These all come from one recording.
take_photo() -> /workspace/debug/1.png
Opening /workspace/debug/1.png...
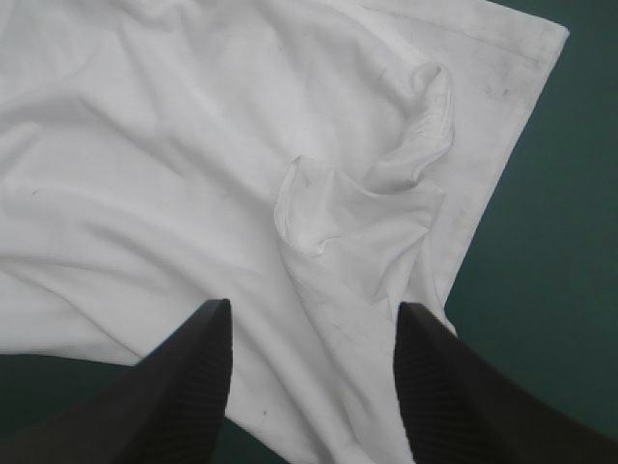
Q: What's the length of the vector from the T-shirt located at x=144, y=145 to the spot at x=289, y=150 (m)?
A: 0.100m
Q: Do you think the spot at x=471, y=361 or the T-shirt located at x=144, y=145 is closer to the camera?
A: The spot at x=471, y=361
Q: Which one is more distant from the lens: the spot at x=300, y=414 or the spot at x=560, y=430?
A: The spot at x=300, y=414
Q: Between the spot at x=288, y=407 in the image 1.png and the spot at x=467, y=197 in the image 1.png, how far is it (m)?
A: 0.167m
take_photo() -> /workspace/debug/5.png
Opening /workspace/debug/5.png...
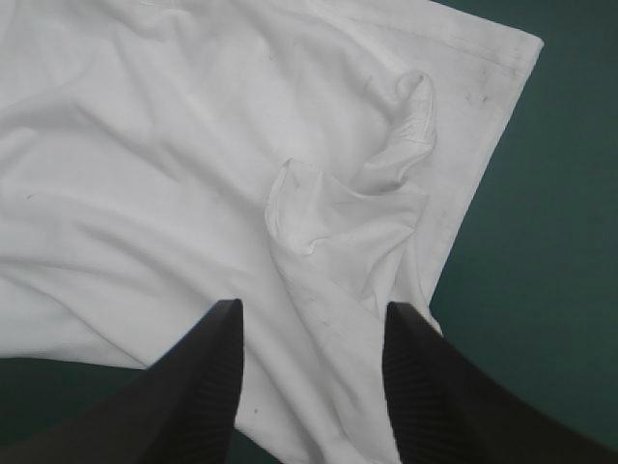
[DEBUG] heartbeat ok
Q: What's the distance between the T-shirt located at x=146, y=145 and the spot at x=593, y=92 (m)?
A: 0.283m
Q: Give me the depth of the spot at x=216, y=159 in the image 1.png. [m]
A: 0.309m
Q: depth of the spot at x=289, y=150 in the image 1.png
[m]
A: 0.301m
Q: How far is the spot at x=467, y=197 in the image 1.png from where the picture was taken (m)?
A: 0.278m
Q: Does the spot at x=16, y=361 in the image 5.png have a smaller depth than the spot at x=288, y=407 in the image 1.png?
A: No
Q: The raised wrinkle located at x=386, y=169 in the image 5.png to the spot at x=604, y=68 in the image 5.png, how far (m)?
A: 0.144m
